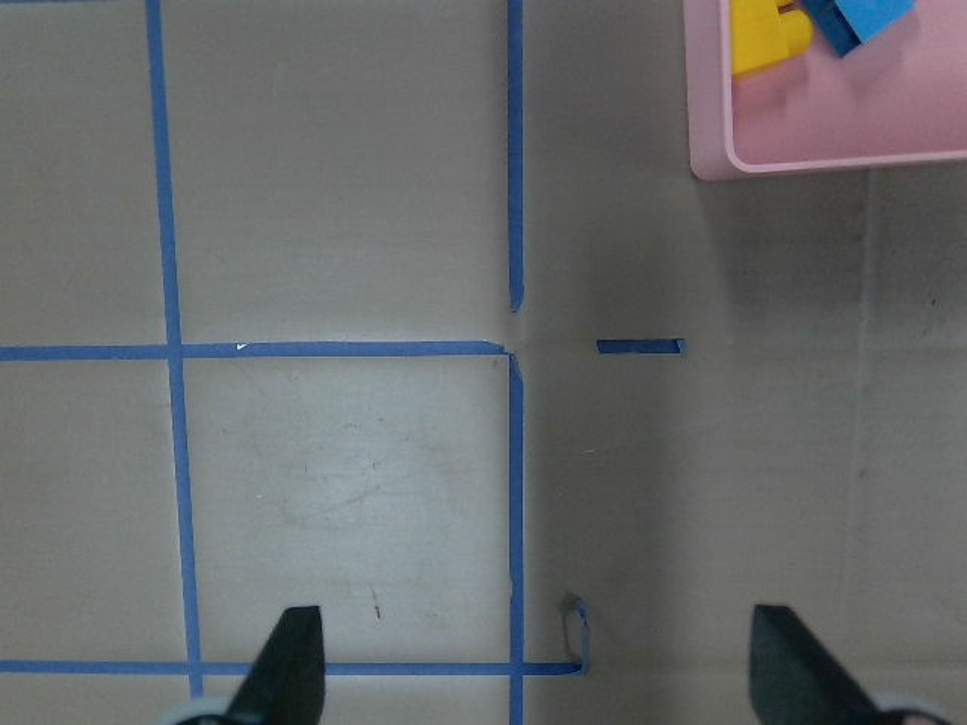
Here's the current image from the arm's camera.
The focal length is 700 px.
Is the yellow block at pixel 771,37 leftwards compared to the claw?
no

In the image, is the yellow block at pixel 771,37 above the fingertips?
yes

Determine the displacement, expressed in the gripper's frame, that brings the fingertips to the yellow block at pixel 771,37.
right 159 mm, up 227 mm, forward 297 mm

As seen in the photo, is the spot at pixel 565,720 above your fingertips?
no

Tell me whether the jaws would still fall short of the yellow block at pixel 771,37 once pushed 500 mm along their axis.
no

